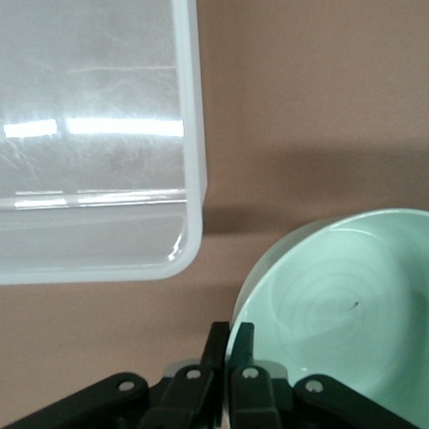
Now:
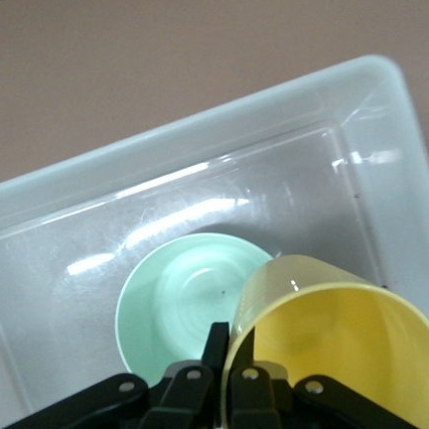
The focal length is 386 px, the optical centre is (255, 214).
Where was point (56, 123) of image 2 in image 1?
out of view
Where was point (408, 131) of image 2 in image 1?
out of view
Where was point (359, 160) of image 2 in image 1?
out of view
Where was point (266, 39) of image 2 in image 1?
out of view
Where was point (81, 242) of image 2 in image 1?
out of view
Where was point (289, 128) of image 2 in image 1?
out of view
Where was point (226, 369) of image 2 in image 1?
on the gripper
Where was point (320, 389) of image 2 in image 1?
on the gripper
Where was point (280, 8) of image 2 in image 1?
out of view
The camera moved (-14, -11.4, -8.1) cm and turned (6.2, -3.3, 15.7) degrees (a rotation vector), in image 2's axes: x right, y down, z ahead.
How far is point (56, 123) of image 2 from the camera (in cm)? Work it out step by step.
Match in image 1: out of view, so can't triangulate
Depth by eye ≈ 28.8 cm
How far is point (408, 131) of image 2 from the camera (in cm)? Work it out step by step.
Match in image 1: out of view, so can't triangulate
Depth by eye ≈ 18.7 cm
